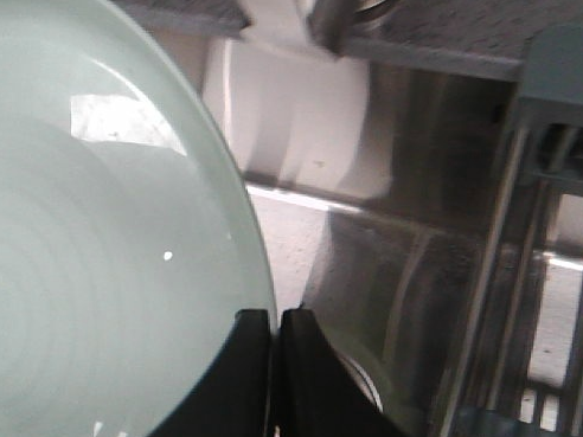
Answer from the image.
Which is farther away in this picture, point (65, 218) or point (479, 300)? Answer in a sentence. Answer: Point (479, 300) sits farther back.
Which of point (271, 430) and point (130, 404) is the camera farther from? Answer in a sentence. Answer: Point (130, 404) is deeper.
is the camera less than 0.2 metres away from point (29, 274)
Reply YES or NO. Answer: YES
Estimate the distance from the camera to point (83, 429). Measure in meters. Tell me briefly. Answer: 0.153 metres.
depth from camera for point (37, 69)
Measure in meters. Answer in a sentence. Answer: I'd estimate 0.146 metres.
